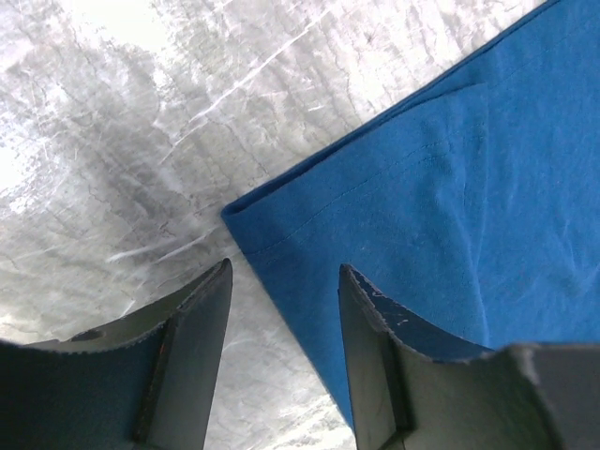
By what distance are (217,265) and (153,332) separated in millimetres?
63

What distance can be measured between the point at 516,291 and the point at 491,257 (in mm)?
48

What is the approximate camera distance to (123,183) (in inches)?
4.91

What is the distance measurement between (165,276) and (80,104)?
66 mm

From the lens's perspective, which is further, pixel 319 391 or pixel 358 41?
pixel 319 391

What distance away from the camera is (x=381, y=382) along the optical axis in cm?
7.0

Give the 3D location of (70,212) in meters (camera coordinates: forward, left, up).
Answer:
(0.121, 0.076, 0.005)

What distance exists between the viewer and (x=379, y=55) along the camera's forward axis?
151 millimetres

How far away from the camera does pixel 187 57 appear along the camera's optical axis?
120mm

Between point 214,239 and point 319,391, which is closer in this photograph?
point 214,239

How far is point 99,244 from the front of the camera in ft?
0.419

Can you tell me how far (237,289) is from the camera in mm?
159

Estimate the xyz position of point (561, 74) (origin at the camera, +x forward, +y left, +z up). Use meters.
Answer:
(0.202, -0.146, 0.085)

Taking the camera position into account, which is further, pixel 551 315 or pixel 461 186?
pixel 551 315

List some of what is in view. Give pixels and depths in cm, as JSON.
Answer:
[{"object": "blue shirt", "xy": [413, 206], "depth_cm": 18.5}]

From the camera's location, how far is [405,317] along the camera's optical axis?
92 mm

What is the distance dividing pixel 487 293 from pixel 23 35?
10.34 inches

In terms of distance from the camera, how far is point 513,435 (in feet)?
0.110
